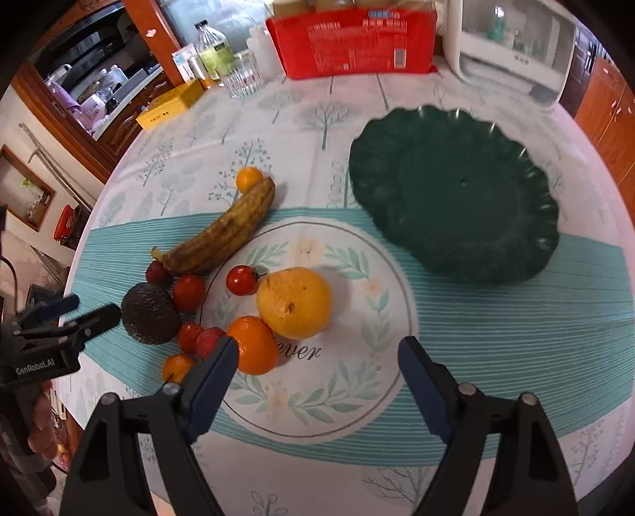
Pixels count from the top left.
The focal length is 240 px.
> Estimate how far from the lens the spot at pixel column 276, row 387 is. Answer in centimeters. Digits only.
18.3
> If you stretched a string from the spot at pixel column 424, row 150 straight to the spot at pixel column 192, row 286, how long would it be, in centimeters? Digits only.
28.3
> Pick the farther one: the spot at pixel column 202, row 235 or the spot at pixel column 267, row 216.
spot at pixel column 267, row 216
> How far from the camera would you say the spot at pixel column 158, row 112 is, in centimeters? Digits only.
40.4
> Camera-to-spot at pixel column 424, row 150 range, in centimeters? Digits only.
22.9
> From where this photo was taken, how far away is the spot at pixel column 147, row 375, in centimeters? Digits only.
20.6
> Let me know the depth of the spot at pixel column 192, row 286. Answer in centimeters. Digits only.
20.6
